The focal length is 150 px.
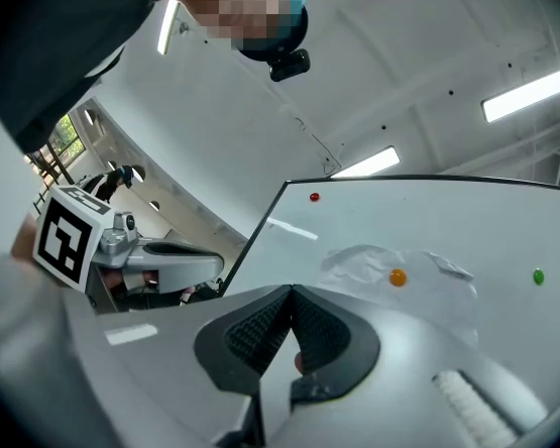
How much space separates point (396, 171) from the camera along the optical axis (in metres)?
1.962

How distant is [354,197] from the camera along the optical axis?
1.287 feet

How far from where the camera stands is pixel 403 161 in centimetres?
179.7

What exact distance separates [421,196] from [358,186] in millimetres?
177

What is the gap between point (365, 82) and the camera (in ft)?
4.230

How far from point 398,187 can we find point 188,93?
3813mm

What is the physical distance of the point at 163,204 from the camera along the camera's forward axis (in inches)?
222.87

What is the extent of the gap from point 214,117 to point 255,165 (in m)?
1.366

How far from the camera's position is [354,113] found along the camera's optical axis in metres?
1.669

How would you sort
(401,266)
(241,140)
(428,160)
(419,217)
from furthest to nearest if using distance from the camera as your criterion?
(241,140), (428,160), (419,217), (401,266)

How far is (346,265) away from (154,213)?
794.5 cm

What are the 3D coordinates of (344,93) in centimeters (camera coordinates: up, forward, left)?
(177.4, 153.6, -85.5)

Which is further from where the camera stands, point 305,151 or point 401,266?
point 305,151

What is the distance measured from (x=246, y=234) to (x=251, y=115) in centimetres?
241.8

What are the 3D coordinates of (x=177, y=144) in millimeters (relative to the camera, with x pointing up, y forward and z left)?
(1482, 2444, 2021)

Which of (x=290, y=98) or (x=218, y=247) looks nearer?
(x=290, y=98)

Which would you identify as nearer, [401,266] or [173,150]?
[401,266]

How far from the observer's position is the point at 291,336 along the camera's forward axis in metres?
0.246

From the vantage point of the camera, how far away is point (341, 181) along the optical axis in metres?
0.456

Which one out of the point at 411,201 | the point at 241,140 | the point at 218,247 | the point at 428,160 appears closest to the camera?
the point at 411,201

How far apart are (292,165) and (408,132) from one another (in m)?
2.083

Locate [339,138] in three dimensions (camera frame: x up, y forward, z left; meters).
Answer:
(1.331, 2.056, -0.920)

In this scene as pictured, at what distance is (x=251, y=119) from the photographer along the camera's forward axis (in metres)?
2.443
